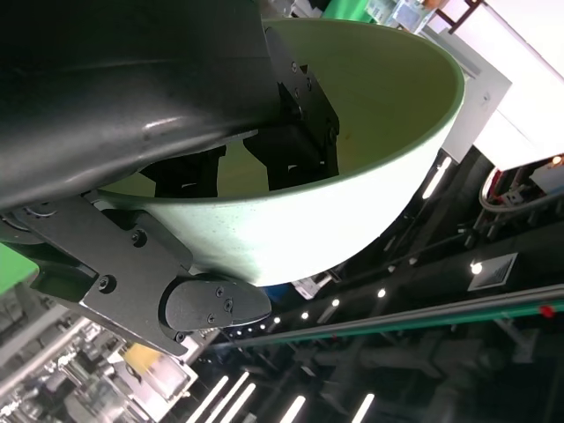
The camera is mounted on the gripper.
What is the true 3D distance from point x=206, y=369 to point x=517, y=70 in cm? Roughly 673 cm
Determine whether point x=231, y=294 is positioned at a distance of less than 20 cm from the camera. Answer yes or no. Yes
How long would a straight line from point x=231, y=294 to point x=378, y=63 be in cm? Roughly 16 cm
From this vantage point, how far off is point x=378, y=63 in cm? Roughly 20 cm
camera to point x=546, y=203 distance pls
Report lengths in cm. Roughly 381 cm
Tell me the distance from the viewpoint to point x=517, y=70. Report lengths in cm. Roughly 158 cm
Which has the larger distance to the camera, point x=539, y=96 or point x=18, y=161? Point x=539, y=96
